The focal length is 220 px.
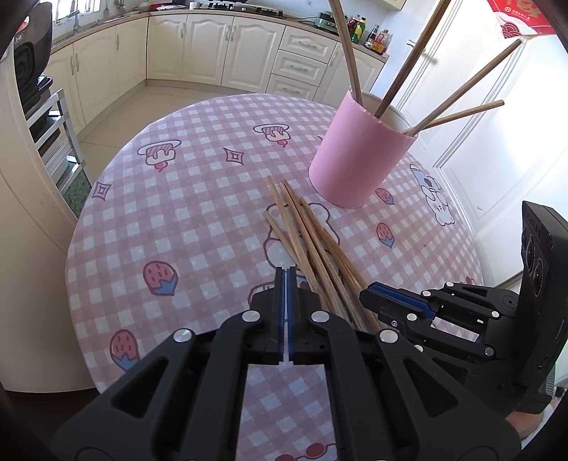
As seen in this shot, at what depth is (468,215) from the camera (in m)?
0.398

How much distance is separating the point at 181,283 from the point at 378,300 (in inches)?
5.72

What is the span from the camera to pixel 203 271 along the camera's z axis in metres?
0.156

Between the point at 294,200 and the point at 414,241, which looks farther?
the point at 414,241

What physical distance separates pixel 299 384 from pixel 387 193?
0.838ft

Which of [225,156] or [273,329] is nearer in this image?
[273,329]

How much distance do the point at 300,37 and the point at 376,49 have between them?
24.67 inches

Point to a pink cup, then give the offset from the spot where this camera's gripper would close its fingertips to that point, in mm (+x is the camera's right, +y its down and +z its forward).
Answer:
(355,160), offset (63, -88, 58)

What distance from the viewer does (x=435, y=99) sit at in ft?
1.617

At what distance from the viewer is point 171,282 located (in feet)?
0.469

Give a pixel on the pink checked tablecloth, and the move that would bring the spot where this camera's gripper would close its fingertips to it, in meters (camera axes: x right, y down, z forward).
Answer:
(178, 213), offset (-0.095, -0.039, 0.046)

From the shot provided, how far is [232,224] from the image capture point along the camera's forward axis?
7.36 inches

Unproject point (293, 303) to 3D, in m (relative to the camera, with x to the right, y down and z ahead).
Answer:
(0.003, 0.035, 0.086)

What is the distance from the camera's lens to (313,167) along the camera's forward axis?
239mm

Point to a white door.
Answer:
(479, 124)

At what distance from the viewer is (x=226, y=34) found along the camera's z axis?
1195 mm

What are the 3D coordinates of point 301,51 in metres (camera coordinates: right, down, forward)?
(0.121, -1.266, 1.311)

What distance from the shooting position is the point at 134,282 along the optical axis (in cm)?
13.3

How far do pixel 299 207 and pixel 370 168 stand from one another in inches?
3.10

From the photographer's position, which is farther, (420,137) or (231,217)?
(420,137)
